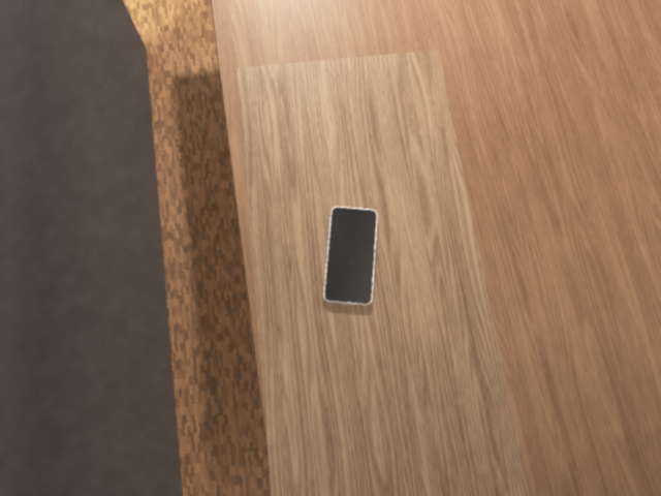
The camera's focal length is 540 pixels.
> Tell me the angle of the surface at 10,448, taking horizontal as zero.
90°
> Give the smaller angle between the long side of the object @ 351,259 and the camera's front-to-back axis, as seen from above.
1°
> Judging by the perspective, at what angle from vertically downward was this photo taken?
17°
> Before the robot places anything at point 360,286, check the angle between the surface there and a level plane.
0°
